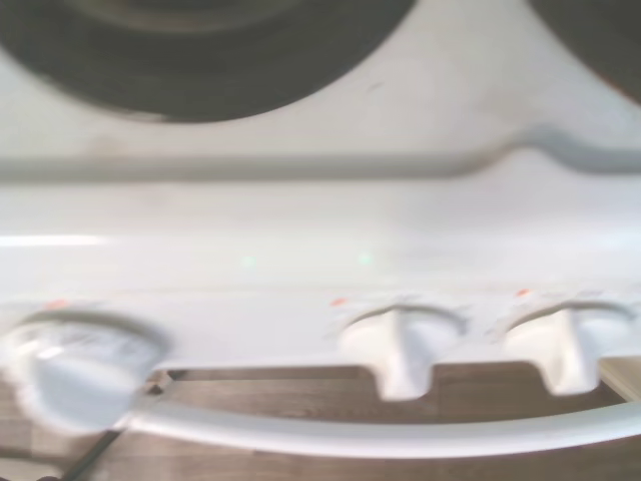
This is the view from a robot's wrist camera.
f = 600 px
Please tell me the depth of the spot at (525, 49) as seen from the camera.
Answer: Looks like 21.6 cm.
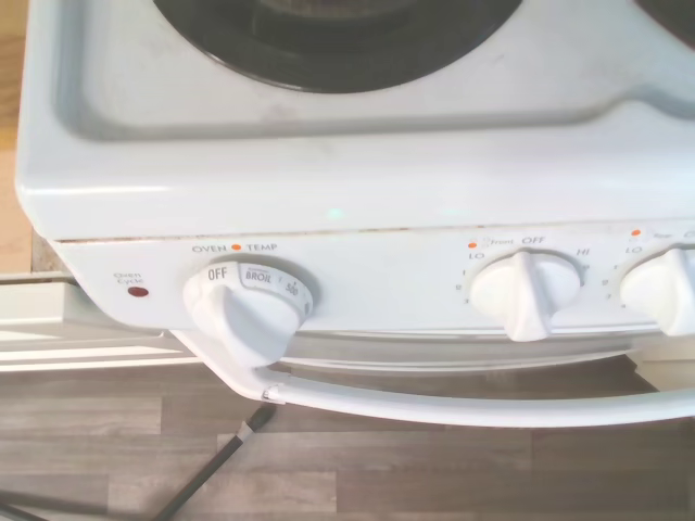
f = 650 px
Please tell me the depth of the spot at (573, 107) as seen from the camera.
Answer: Looks like 27.1 cm.
